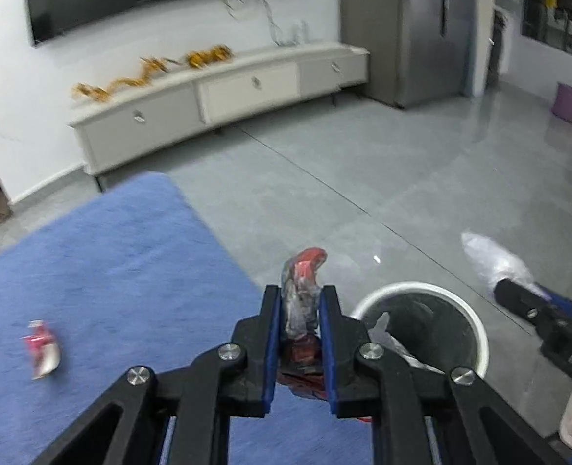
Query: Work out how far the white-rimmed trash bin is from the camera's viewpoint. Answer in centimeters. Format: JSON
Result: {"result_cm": 50.0}
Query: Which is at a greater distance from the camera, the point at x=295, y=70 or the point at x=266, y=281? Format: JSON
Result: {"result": "point at x=295, y=70"}
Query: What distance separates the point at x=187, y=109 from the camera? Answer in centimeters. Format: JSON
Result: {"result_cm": 132.4}
